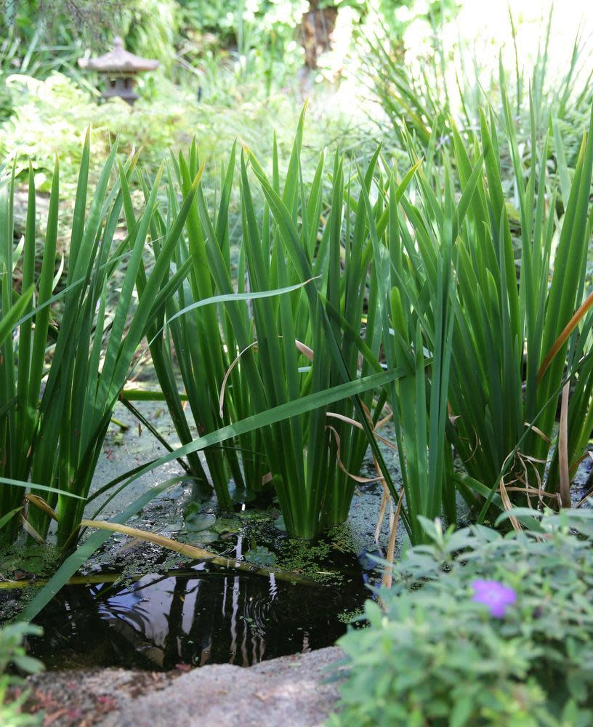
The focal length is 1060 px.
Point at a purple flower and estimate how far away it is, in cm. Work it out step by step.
Position in the image: (493, 596)
Endpoints: (472, 584), (510, 605)
Apparent span = √((510 - 472)² + (605 - 584)²) = 43 px
Actual span ≈ 5.2 cm
Distance = focal length · actual span / apparent span = 1060 · 5.2 / 43 = 128.2 cm
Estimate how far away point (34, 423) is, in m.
1.787
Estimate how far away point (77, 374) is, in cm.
173.2
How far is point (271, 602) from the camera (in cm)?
173.8
